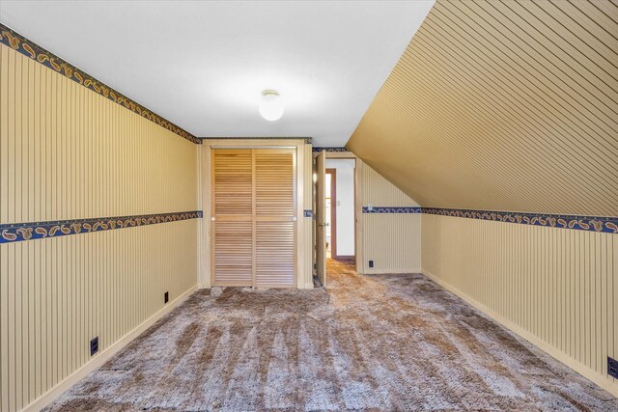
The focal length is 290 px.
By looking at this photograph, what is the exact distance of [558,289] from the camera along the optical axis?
2242 millimetres

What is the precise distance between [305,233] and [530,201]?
255 centimetres

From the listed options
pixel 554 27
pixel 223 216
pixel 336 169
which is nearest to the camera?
pixel 554 27

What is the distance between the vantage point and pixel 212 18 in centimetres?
146

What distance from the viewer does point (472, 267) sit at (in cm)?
339

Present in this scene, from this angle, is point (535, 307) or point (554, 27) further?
point (535, 307)

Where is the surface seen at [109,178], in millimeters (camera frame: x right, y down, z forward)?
(-1581, -222, 2311)

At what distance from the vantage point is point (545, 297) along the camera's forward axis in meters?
2.37

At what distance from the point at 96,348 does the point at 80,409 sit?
20.2 inches

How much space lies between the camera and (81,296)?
6.59 feet

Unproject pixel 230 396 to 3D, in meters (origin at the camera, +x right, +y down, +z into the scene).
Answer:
(-0.49, 1.17, 1.80)

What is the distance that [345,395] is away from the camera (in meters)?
1.80

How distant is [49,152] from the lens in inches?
70.1

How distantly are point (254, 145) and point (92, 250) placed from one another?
2.35 meters

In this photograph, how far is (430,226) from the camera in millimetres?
4469

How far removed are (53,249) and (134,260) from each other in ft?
2.78

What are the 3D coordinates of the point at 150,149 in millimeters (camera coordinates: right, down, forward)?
(-1564, -561, 2869)

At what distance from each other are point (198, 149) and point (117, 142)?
1625 mm

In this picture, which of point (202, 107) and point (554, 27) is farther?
point (202, 107)

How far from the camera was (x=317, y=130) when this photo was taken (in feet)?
12.1

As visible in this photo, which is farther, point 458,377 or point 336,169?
point 336,169

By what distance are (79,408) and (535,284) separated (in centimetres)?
339

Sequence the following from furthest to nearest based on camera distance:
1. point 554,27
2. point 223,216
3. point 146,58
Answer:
point 223,216, point 146,58, point 554,27
